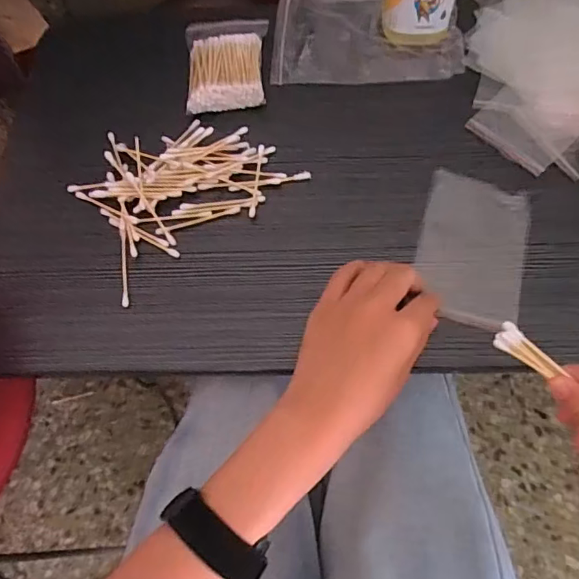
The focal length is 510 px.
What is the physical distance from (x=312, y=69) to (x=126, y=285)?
0.27m

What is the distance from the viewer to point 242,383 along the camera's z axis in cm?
38.5

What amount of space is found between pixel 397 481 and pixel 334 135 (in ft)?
0.95

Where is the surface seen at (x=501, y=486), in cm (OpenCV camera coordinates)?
(32.7, 30.4, 78.2)

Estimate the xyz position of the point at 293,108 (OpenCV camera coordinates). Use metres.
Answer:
(0.004, -0.165, 0.462)

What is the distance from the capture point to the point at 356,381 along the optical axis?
30.3 centimetres

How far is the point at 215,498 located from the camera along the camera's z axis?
0.28 m

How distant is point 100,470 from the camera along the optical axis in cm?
82.3

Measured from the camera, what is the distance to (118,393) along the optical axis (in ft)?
2.92

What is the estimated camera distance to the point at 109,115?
794mm

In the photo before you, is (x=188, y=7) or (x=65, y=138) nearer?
(x=65, y=138)

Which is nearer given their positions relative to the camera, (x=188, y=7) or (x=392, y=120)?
(x=392, y=120)

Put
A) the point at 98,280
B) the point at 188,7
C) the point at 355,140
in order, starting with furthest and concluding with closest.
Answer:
the point at 188,7, the point at 355,140, the point at 98,280

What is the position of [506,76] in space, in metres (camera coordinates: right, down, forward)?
(0.190, -0.187, 0.445)

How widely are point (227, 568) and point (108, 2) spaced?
1.25 metres

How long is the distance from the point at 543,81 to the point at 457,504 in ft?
1.16

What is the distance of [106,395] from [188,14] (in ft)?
3.09

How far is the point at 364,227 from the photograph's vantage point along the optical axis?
414 millimetres

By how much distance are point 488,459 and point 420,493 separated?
0.51 meters

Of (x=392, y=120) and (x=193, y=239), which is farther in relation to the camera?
(x=392, y=120)

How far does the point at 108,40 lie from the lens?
30.36 inches

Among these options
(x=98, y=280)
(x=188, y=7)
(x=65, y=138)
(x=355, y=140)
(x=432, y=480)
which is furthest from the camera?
(x=188, y=7)

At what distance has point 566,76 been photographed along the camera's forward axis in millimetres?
433
